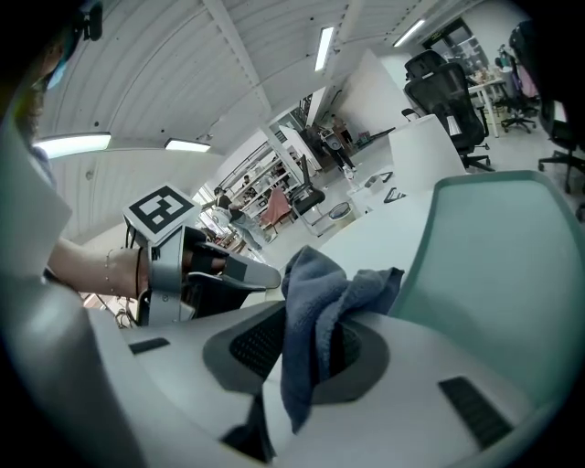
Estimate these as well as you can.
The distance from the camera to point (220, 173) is 4.0 metres.
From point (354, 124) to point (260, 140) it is 3.8 metres.
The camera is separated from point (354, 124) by 4.5 metres.
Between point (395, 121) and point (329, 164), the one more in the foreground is point (395, 121).
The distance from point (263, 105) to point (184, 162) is 2.3 metres.
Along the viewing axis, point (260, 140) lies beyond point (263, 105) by 1.1 metres.
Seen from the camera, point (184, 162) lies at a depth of 2.4 metres.
